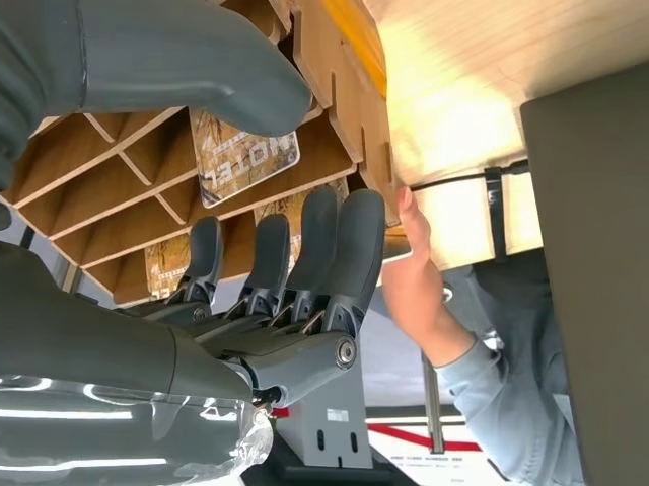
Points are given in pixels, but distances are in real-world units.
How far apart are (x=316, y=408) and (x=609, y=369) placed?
39.53 inches

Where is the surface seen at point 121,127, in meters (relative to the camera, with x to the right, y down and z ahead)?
(-0.091, -0.052, 0.192)

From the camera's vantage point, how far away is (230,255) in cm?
23.2

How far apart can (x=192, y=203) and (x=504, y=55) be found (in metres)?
0.199

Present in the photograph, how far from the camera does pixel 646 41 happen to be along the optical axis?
247 mm

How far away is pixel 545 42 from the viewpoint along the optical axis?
251 millimetres

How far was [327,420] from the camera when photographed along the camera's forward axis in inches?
41.91

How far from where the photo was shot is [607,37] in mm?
246

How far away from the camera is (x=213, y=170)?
0.179m

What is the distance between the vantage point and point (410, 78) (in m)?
0.279

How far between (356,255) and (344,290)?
12 millimetres

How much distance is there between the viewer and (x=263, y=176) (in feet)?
0.537

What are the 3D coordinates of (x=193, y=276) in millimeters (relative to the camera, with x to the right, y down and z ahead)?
(-52, 13, 169)

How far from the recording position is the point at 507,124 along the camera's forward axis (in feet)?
1.022

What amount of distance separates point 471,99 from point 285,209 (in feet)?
0.537

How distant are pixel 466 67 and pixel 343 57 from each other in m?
0.123

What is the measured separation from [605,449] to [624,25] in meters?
0.220

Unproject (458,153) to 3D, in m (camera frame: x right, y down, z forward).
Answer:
(0.103, -0.069, 0.342)
